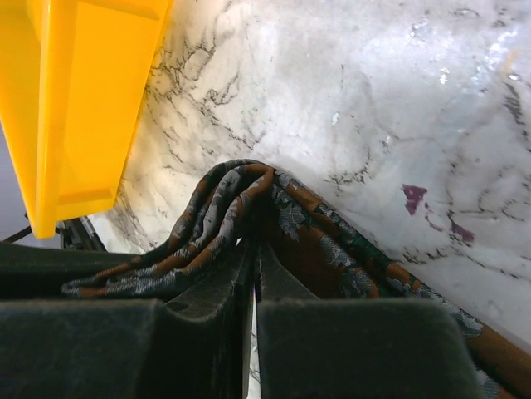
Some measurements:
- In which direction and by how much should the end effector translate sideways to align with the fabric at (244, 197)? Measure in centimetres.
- left by 0.3 centimeters
